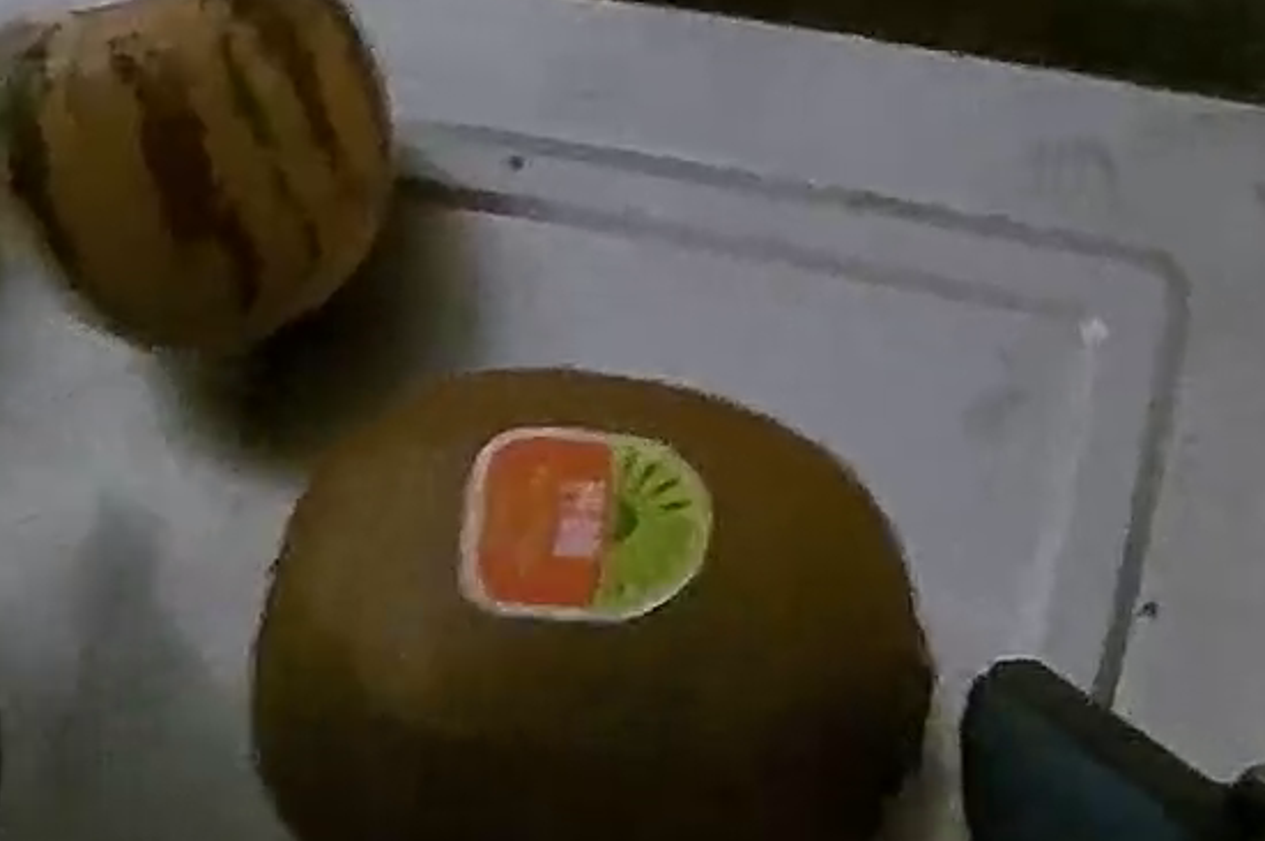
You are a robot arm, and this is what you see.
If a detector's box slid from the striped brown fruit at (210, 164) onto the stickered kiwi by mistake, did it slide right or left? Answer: Right.
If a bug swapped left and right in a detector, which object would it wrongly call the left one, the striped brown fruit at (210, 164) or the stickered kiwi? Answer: The stickered kiwi.
